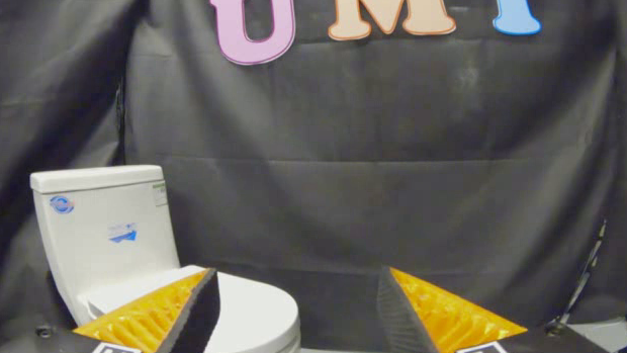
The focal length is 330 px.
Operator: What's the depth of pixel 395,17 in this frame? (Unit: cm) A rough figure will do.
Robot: Approximately 71cm.
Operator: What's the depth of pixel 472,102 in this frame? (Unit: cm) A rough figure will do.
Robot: Approximately 72cm.
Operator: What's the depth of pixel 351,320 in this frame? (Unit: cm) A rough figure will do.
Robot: Approximately 90cm.
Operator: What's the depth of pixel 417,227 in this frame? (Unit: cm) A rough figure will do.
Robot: Approximately 81cm.
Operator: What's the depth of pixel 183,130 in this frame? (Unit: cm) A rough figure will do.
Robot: Approximately 95cm.
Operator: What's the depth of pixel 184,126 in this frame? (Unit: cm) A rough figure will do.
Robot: Approximately 95cm.
